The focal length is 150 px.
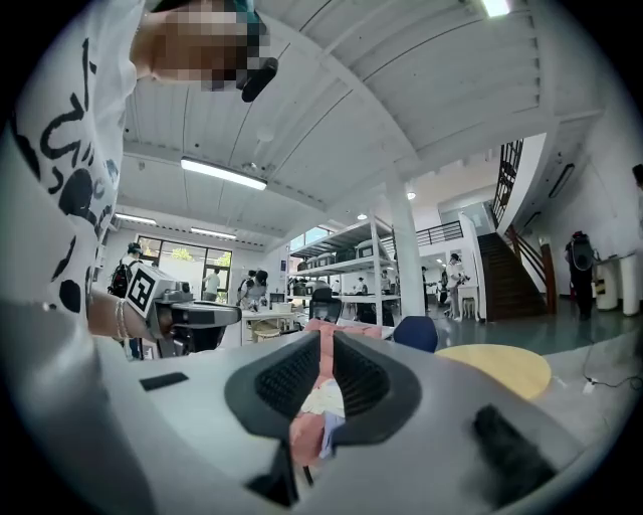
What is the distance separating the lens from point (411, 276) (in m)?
1.602

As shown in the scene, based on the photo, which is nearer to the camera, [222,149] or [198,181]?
[222,149]

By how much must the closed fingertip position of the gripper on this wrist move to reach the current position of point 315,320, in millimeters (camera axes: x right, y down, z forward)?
(-57, 476, 1142)

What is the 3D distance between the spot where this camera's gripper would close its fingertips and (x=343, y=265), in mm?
1757

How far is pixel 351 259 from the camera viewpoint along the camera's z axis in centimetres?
191.3

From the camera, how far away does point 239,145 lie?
1.633 meters

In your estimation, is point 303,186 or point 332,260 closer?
point 332,260

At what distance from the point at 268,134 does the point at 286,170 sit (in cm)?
95.6

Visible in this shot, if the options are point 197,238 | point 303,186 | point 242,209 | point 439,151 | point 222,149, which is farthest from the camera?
point 197,238

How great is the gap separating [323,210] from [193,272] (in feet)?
16.495

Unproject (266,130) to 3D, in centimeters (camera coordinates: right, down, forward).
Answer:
(-57.2, -129.6, 121.2)

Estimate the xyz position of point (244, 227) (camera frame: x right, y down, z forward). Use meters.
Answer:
(-2.242, -0.878, 4.001)

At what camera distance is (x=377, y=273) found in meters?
1.446

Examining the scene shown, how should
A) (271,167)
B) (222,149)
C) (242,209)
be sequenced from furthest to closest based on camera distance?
(242,209) > (271,167) > (222,149)

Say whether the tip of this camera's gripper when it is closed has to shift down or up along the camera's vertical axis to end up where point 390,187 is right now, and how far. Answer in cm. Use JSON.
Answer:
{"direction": "up", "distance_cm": 106.7}

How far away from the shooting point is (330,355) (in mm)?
985

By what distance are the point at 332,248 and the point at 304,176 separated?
1337 mm

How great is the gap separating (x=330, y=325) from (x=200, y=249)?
5833mm

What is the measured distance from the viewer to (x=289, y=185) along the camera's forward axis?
2580mm

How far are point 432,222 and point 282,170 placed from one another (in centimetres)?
684.0

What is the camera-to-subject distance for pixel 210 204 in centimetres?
295.3

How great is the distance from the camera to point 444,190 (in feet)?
17.222

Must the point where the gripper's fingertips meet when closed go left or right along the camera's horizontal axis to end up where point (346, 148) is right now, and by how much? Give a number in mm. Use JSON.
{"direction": "right", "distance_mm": 318}

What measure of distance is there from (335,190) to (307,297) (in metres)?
2.009

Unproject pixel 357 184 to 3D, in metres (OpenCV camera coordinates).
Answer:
(0.598, -1.315, 2.508)

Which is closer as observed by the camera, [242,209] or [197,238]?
[242,209]

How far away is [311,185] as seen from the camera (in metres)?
2.614
